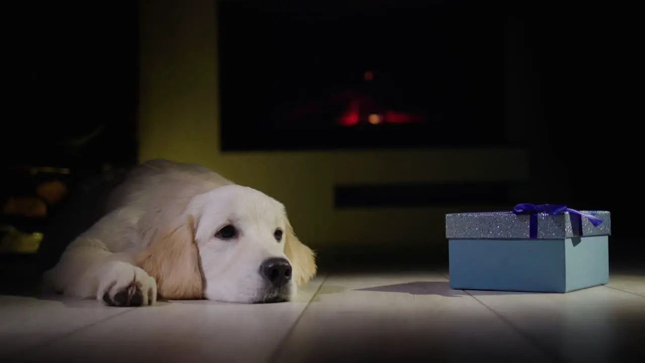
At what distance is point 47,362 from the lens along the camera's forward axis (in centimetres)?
125

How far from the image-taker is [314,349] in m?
1.34

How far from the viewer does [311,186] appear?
19.7 ft

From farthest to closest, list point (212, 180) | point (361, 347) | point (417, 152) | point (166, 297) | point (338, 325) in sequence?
point (417, 152) > point (212, 180) > point (166, 297) > point (338, 325) > point (361, 347)

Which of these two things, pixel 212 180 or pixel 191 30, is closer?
pixel 212 180

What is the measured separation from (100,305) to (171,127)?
169 inches

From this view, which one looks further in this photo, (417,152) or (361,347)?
(417,152)

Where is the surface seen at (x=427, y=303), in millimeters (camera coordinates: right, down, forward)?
(306, 358, 1996)

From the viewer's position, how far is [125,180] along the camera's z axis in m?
2.95

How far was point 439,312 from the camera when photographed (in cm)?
182

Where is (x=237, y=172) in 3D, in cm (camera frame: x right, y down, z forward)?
(-76, -8, 604)

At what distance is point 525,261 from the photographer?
2.22 meters

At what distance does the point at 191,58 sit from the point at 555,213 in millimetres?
4583

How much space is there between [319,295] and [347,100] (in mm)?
4356

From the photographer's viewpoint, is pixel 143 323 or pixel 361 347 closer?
pixel 361 347

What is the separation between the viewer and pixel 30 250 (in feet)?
15.8

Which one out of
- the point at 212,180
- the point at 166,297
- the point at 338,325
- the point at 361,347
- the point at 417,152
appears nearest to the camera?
the point at 361,347

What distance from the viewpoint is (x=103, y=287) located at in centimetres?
202

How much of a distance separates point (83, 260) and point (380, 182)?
3.91 m

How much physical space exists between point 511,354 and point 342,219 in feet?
15.6

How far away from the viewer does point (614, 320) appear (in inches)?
64.0

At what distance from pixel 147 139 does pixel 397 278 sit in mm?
3923

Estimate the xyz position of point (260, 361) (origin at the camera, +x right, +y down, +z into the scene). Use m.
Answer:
(-0.11, 0.32, 1.22)
